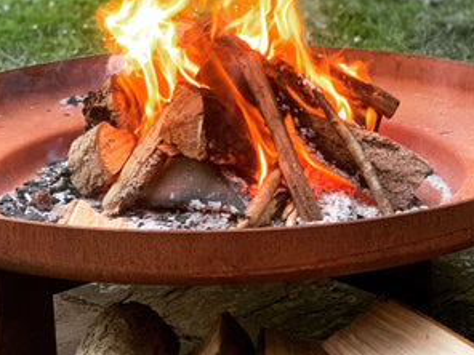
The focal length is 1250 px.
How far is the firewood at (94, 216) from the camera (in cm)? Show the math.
Edges: (60, 217), (134, 226)
Real span ≈ 15.9 cm
Span in the image = sqrt((134 - 60)^2 + (226 - 217)^2) = 75 px
Distance = focal length * real span / span in the image = 1250 * 15.9 / 75 = 265.0 cm
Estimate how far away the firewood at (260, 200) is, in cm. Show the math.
Edges: (278, 167), (238, 228)
Real span ≈ 15.2 cm
Span in the image = sqrt((278 - 238)^2 + (228 - 167)^2) = 73 px
Distance = focal length * real span / span in the image = 1250 * 15.2 / 73 = 260.3 cm
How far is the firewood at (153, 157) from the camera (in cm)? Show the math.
Edges: (200, 89), (110, 216)
Real span ≈ 34.0 cm
Span in the image = sqrt((200 - 110)^2 + (216 - 89)^2) = 156 px
Distance = focal length * real span / span in the image = 1250 * 34.0 / 156 = 272.4 cm
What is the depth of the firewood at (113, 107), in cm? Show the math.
Edges: (81, 110), (137, 110)
Real span ≈ 13.1 cm
Span in the image = 137 - 81 = 56 px
Distance = focal length * real span / span in the image = 1250 * 13.1 / 56 = 292.4 cm
